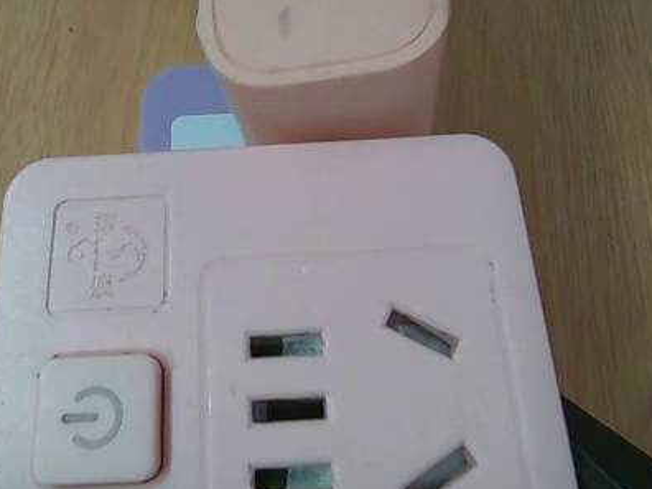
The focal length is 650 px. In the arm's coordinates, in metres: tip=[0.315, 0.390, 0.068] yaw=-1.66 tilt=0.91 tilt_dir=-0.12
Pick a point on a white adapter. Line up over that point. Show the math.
White adapter: pixel (269, 363)
Spot straight below the gripper: (277, 405)
Offset right in the picture ≈ -0.002 m
Offset up in the picture ≈ 0.000 m
Picture right, in the arm's axes = (cos(yaw), sin(yaw)) = (cos(-1.66), sin(-1.66)) = (-0.089, -0.996)
Picture up, in the arm's axes = (-sin(yaw), cos(yaw)) = (0.996, -0.089)
Move = offset right × picture right + offset up × picture up = -0.002 × (-0.089, -0.996) + 0.000 × (0.996, -0.089) = (0.000, 0.002) m
New position = tip + move = (0.315, 0.390) + (0.000, 0.002) = (0.315, 0.392) m
Distance to move = √(0.000² + 0.002²) = 0.002 m
Already lined up (within 0.02 m)? 0.002 < 0.02, so yes
